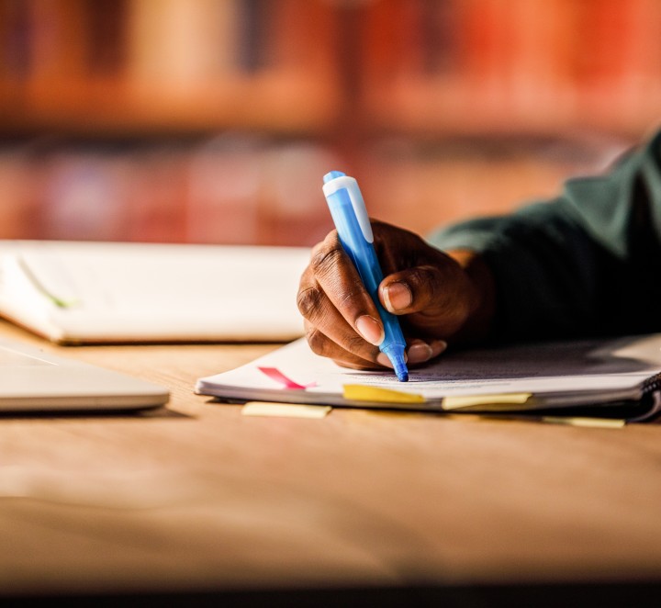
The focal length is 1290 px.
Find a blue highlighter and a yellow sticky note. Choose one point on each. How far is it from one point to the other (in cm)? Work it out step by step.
Blue highlighter: pixel (364, 255), depth ≈ 77.4 cm
Yellow sticky note: pixel (285, 410), depth ≈ 70.4 cm
Offset in the image plane ≈ 9.8 cm
Depth offset = 77.4 - 70.4 = 7.0 cm
Straight-line distance = √(offset in the image plane² + depth offset²) = √(9.8² + 7.0²) = 12.0 cm
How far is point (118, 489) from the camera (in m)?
0.57
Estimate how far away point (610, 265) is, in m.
1.08
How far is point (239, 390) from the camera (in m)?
0.72
